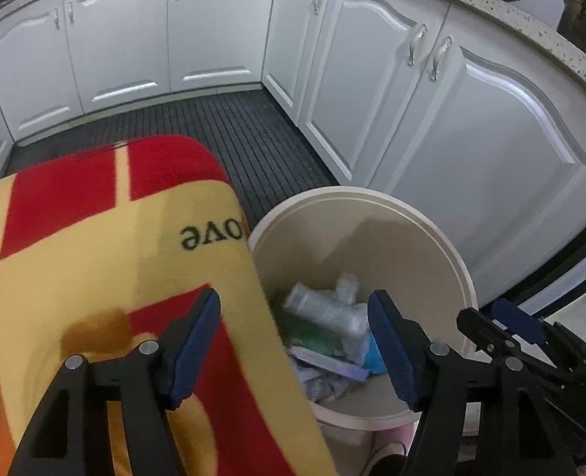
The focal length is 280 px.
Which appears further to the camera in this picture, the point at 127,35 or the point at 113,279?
the point at 127,35

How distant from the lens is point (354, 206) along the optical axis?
0.332 metres

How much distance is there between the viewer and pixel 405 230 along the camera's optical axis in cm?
33.4

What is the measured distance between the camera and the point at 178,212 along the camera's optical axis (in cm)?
18.2

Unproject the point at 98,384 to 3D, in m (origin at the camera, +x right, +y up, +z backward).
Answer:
(-0.058, -0.045, -0.059)

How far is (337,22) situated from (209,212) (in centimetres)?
78.1

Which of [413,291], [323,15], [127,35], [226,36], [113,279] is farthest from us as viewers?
[226,36]

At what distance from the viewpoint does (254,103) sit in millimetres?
1211

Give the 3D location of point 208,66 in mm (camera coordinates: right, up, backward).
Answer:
(-403, 802, -1072)

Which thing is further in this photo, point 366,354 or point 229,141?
point 229,141

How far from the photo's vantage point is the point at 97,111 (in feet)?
3.163

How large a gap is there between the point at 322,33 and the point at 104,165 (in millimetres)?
827

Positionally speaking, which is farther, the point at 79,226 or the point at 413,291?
the point at 413,291

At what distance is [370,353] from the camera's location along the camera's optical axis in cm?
38.2

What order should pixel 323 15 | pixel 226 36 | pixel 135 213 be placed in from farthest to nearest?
pixel 226 36
pixel 323 15
pixel 135 213

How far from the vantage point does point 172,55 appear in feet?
3.088

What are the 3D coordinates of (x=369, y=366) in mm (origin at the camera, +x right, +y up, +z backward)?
(116, -197, -377)

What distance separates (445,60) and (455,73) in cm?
3.5

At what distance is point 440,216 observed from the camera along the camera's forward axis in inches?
21.73

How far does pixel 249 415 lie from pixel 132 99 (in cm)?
137.9

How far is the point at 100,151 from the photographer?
20.4 cm

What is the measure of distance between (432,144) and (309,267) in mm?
380

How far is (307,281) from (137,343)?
33.3 centimetres
